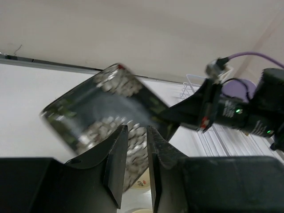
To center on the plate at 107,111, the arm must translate left.
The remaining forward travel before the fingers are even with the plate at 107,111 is 10.4cm.
